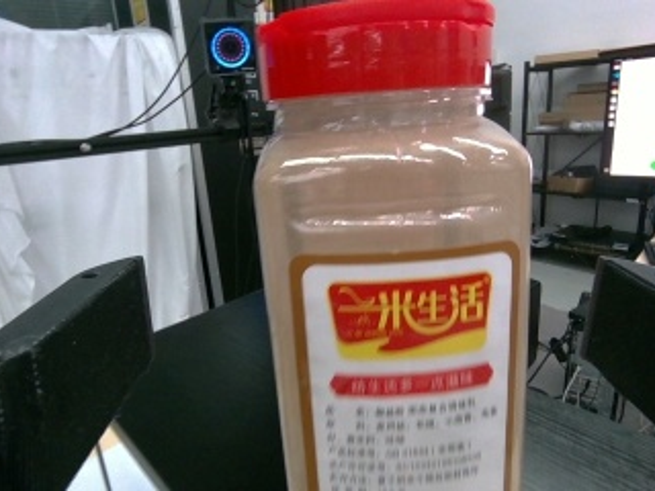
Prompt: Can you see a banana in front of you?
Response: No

Prompt: How far are point [170, 203] and point [150, 381] from each other? Use centimeters. Just the number.
Response: 159.3

Prompt: How far is the jar located at [394, 307] from me, looking through this camera? Use centimeters. Just the number.
Response: 10.5

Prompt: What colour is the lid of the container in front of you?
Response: Red

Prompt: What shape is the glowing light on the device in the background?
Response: It is a round ring.

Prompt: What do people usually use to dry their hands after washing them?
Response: A towel

Prompt: How far off is the jar located at [394, 307] from point [93, 70]? Use centimeters. Just the number.
Response: 194.7

